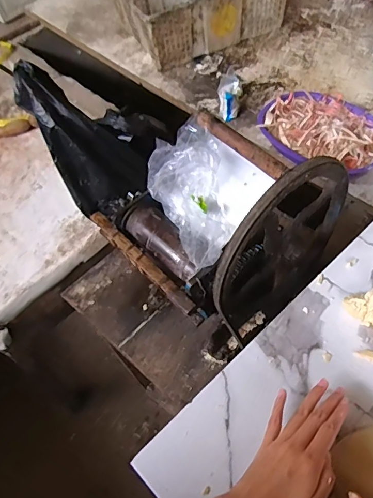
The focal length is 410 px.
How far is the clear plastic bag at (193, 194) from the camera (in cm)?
57.1
